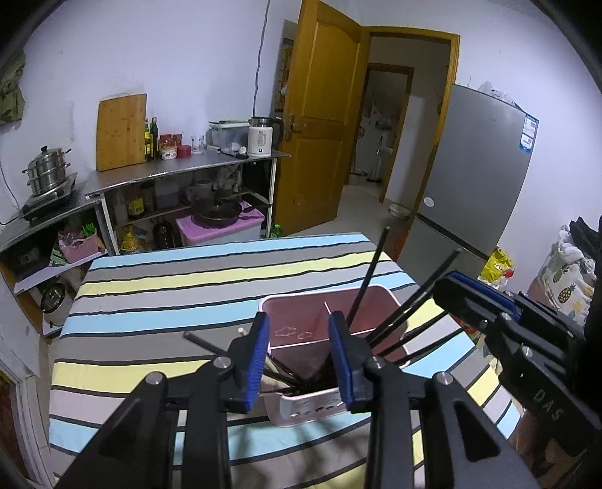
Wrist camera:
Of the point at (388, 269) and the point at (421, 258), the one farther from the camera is the point at (421, 258).
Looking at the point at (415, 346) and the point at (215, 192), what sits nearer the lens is the point at (415, 346).
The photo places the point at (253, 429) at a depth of 21.9 centimeters.
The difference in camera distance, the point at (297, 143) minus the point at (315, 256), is 93.8 centimeters.
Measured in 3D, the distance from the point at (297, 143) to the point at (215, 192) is 65.8 centimeters.
